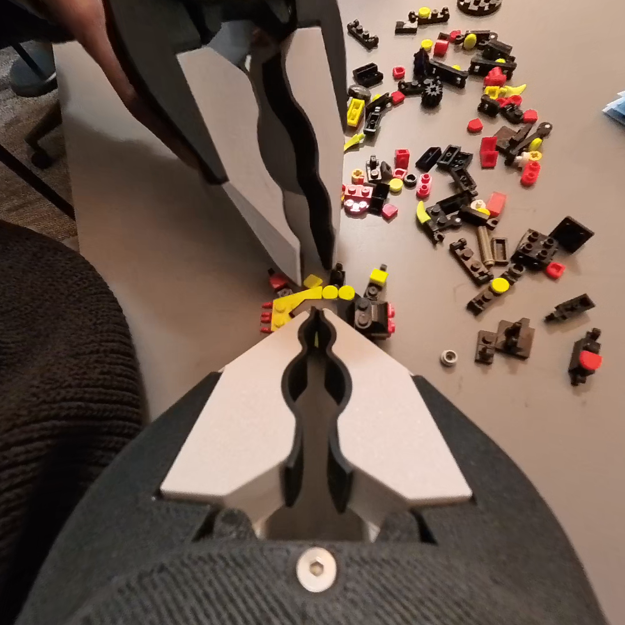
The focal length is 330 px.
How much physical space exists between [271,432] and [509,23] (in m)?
0.335

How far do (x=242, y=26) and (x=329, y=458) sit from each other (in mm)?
174

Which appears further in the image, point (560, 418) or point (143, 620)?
point (560, 418)

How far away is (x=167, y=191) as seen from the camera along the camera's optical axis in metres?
0.228

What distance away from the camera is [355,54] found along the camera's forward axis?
0.262m

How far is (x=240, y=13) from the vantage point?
138 mm

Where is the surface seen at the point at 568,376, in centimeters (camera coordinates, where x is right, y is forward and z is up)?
(12.4, 15.5, -3.2)

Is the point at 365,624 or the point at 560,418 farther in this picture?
the point at 560,418

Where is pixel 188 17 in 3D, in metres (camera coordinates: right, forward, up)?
(-0.041, 0.120, 0.096)

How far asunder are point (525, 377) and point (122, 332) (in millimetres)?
207

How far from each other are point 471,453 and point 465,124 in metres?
0.226

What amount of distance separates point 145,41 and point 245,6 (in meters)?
0.044

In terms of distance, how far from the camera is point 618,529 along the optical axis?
128mm

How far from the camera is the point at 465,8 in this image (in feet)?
0.872

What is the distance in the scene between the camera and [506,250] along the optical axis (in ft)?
0.596

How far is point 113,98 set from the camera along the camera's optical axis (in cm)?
27.0

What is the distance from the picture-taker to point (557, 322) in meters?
0.166

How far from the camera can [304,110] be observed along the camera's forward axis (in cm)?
15.0

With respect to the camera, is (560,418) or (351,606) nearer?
(351,606)

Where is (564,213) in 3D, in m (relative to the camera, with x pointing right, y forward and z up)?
(0.143, 0.191, 0.054)

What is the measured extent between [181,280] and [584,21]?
1.090 feet
